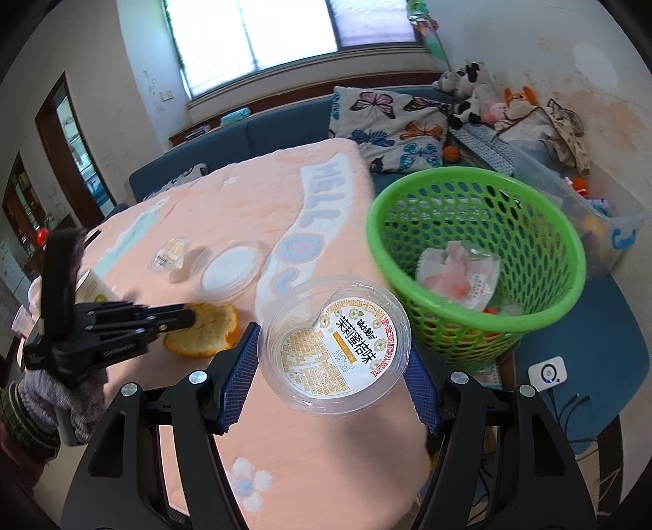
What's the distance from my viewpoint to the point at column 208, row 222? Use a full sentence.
In camera coordinates, the point at column 208, row 222 has a depth of 40 cm.
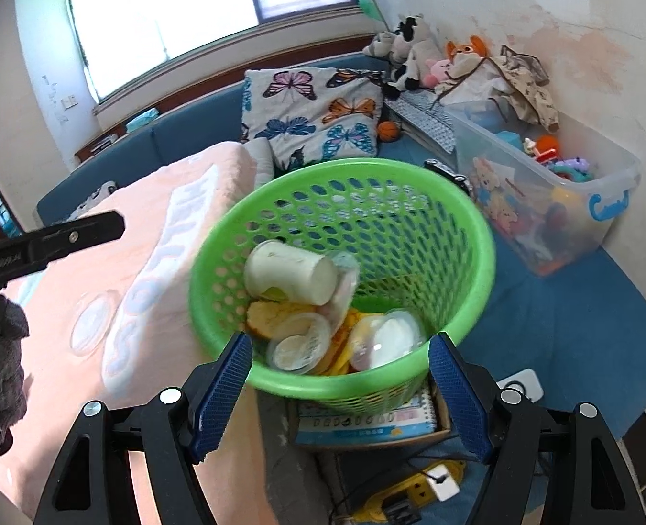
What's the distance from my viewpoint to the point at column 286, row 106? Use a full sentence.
In camera coordinates, the point at column 286, row 106 has a depth of 105 cm.
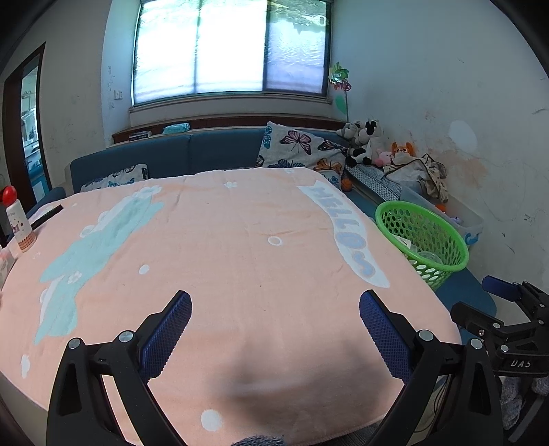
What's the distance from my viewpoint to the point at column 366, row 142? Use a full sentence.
In camera coordinates, the point at column 366, row 142 has a depth of 127 cm.
